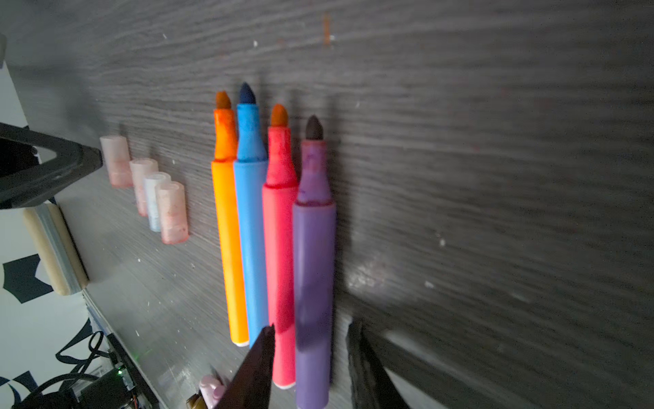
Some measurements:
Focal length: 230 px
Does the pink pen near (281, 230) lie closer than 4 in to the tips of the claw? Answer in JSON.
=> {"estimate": true}
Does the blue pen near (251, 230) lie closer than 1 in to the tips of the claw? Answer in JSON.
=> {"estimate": false}
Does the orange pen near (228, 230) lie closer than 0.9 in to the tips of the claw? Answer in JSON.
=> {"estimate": false}
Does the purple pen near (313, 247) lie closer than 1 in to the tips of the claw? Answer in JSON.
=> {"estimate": false}
